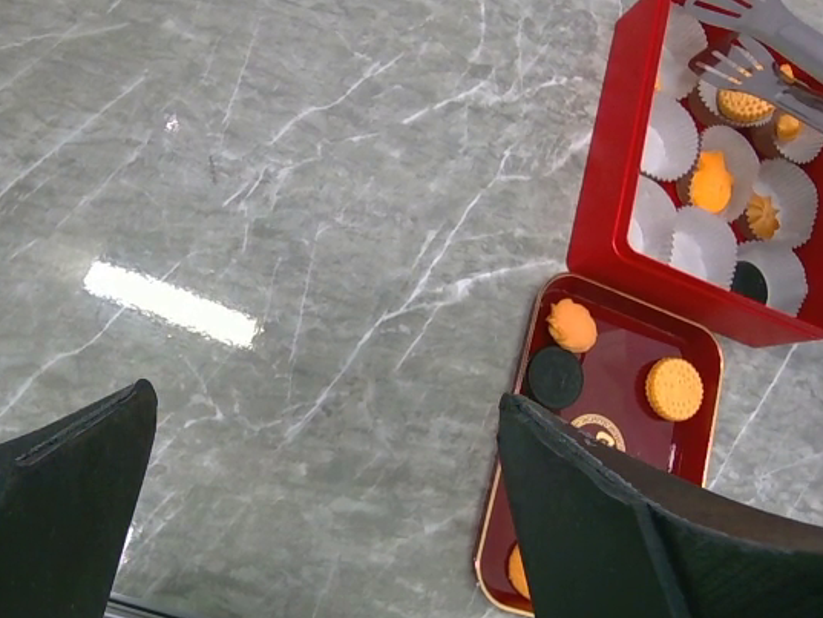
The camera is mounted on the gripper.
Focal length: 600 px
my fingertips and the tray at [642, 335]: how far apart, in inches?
15.6 inches
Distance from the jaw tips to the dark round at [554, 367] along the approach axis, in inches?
6.9 inches
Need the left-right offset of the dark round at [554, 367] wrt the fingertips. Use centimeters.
right 15.0 centimeters
